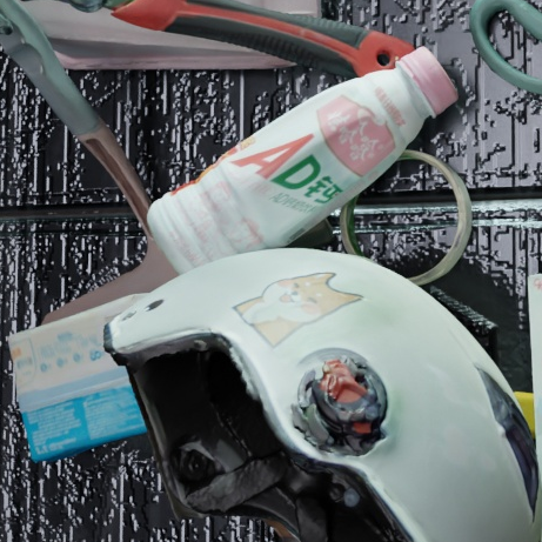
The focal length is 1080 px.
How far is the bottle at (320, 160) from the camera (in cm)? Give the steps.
Edge pixels: (168, 260), (445, 69)
Real span ≈ 20.4 cm
Span in pixels = sqrt((445 - 168)^2 + (260 - 69)^2) = 336 px
Distance from the camera = focal length * real span / span in pixels = 1080 * 20.4 / 336 = 65.6 cm
